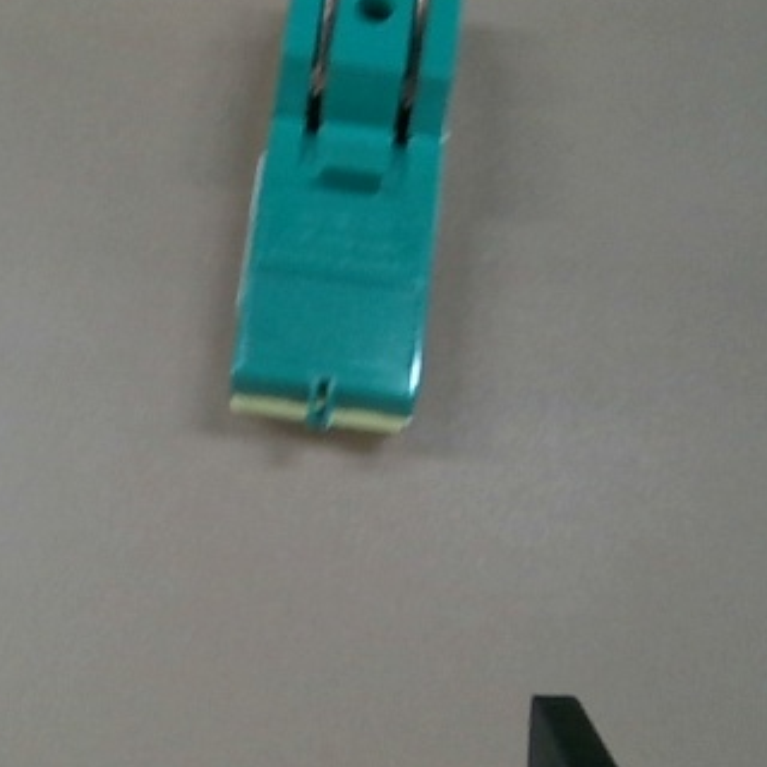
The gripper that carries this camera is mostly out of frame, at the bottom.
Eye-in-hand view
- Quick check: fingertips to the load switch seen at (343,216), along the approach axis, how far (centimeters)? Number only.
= 6.6
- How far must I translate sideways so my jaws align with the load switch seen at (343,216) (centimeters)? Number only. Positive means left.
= -1.7
